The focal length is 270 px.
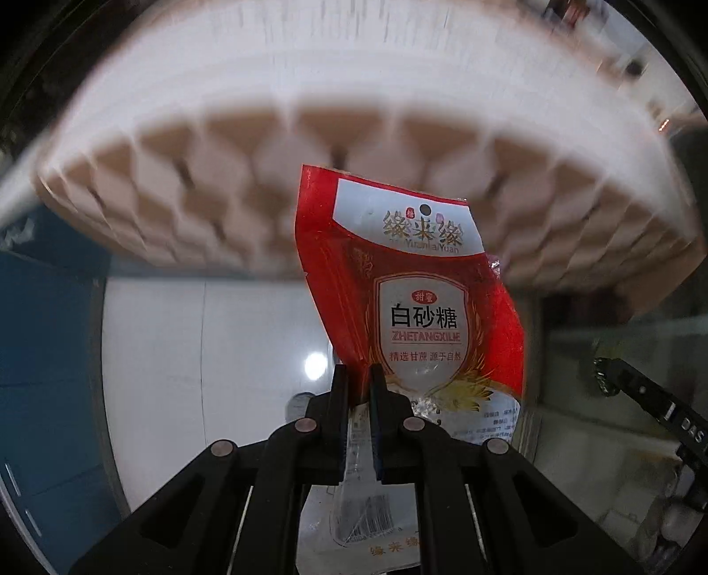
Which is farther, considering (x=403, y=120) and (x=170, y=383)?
(x=170, y=383)

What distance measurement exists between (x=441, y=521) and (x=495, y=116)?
20.6 centimetres

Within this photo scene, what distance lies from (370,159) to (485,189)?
106 mm

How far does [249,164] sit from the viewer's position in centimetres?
18.5

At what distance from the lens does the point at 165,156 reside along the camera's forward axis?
158 mm

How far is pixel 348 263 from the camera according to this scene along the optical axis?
0.479 feet

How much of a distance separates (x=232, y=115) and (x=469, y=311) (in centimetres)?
20.0

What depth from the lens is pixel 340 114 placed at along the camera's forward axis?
0.473 feet

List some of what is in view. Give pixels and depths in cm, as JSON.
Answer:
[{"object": "table", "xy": [354, 146], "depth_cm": 17.3}, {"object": "pale tiled floor", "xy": [212, 362], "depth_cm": 86.8}, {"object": "red sugar bag", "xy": [411, 301], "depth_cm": 15.0}]

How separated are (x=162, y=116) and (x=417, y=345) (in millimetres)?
235

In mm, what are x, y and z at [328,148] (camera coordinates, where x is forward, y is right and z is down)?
(175, -21, -110)

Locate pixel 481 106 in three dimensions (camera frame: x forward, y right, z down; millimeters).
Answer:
(133, 83, -129)

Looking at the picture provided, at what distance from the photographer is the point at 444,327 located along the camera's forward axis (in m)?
0.150

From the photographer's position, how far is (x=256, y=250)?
343 mm

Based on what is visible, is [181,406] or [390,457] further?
[181,406]

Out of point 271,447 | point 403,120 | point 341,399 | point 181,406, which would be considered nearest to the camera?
point 271,447

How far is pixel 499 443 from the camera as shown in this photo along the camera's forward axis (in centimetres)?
6.8

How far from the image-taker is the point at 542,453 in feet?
2.498
